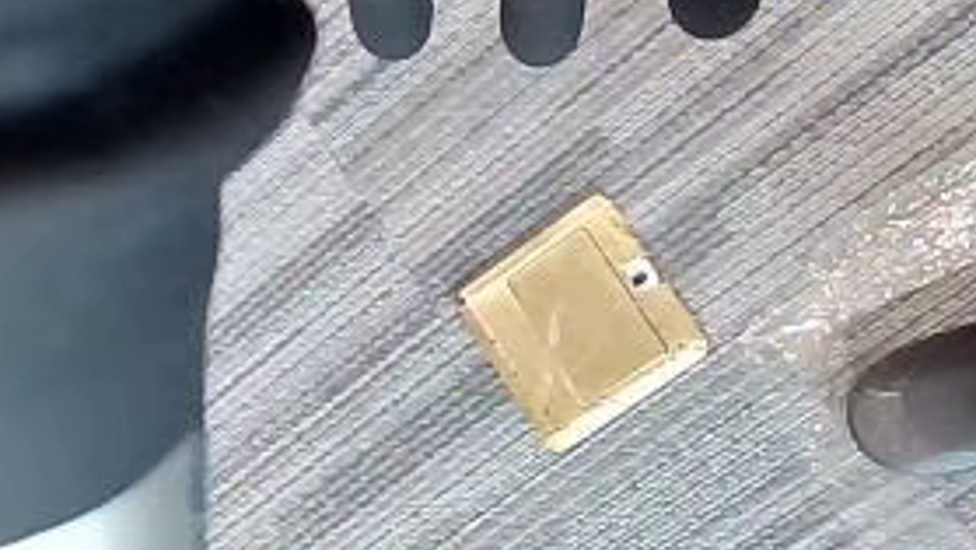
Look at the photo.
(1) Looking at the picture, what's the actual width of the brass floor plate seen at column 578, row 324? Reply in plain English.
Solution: 0.114 meters wide.
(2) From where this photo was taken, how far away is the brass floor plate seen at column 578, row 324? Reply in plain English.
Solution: Roughly 0.616 meters.
